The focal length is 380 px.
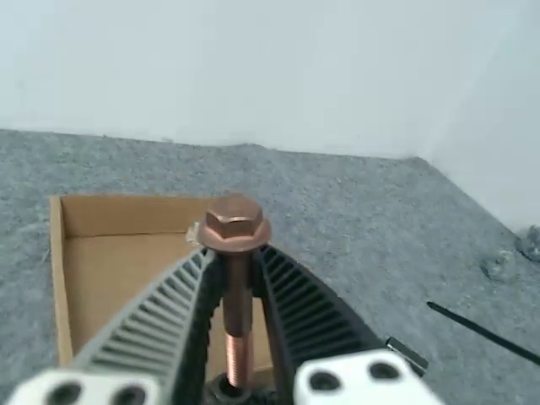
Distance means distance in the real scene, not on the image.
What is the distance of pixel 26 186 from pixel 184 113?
192 mm

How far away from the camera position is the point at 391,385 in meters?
0.071

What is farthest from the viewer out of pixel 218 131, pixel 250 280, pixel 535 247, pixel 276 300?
pixel 535 247

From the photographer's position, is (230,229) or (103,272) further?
(103,272)

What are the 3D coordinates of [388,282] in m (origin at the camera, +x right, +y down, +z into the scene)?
(0.125, 0.082, 0.397)

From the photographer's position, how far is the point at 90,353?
0.079m

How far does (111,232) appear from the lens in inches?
12.21

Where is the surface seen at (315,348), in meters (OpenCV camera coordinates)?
(0.010, 0.032, 0.083)

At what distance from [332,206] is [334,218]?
0.079 feet

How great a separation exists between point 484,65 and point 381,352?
69.0 centimetres

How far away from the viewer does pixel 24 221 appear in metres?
0.297

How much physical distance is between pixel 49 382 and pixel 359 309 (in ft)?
1.024

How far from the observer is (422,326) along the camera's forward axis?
36.2cm

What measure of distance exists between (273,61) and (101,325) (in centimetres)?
35.2

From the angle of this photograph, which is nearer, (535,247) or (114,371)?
(114,371)

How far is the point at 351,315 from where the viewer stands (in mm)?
90

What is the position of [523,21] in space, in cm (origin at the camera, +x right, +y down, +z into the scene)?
(38.5, -27.4, 57.2)

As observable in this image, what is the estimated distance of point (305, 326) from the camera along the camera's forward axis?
89 millimetres

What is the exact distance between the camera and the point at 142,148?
43.6 cm

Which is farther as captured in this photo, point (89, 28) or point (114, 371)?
point (89, 28)

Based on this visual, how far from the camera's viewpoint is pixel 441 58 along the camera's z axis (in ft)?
1.943

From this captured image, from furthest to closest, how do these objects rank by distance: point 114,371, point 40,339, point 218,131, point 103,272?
point 218,131 > point 103,272 > point 40,339 > point 114,371

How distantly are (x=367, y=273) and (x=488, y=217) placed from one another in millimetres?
347
